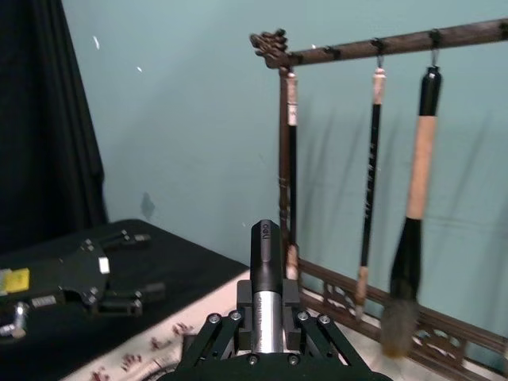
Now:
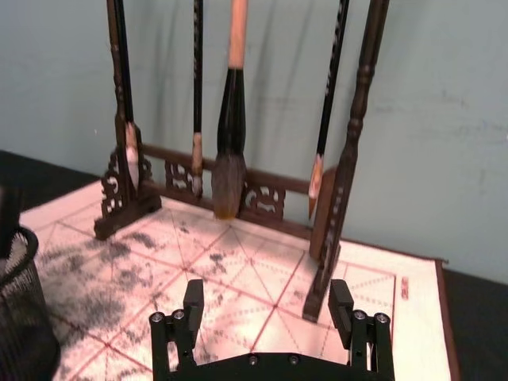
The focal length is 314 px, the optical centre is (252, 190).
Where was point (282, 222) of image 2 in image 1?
[464, 373]
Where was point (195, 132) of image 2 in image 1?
[362, 265]
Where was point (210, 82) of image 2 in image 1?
[362, 194]
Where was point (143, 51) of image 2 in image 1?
hidden
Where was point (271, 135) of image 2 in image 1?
[431, 251]
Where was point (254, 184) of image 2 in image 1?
[427, 324]
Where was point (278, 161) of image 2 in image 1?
[439, 279]
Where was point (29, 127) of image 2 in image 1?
[188, 215]
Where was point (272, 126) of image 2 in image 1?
[432, 243]
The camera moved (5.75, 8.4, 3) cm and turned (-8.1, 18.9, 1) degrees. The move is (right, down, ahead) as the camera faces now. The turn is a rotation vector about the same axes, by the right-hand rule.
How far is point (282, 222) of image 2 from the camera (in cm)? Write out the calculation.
Same point in image 1: (464, 373)
Lens distortion: small
Corrected for the turn = (464, 373) rotated by (8.1, -18.9, -1) degrees = (331, 295)
Parallax in y = 295 − 222 = 73 px
Pixels from centre = 295 − 190 = 105 px
Depth = (focal length × move down − pixels from centre × move ahead) ÷ parallax = (314 × 8.4 − 105 × 3) ÷ 73 = (2637.6 − 315) ÷ 73 = 2322.6 ÷ 73 = 31.8 cm
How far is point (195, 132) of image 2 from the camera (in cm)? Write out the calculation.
Same point in image 1: (362, 265)
Lens distortion: small
Corrected for the turn = (362, 265) rotated by (8.1, -18.9, -1) degrees = (254, 215)
Parallax in y = 215 − 132 = 83 px
Pixels from centre = 215 − 190 = 25 px
Depth = (focal length × move down − pixels from centre × move ahead) ÷ parallax = (314 × 8.4 − 25 × 3) ÷ 83 = (2637.6 − 75) ÷ 83 = 2562.6 ÷ 83 = 30.9 cm
